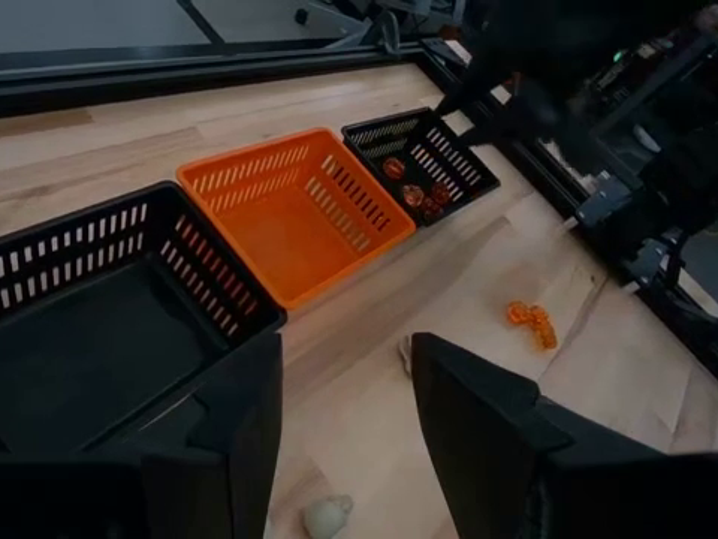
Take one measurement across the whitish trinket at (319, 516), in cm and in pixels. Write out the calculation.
Physical size ≈ 2.8 cm
Endpoints: (302, 516), (349, 516)
Apparent size = 349 - 302 = 47 px
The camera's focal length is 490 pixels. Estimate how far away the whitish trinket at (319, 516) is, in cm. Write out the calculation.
Distance from the camera = focal length * physical size / apparent size = 490 * 2.8 / 47 = 29.2 cm
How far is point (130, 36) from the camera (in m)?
1.726
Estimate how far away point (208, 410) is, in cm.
6.8
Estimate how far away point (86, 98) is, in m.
0.366
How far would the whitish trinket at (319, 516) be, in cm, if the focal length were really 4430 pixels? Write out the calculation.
Distance from the camera = focal length * physical size / apparent size = 4430 * 2.8 / 47 = 263.9 cm
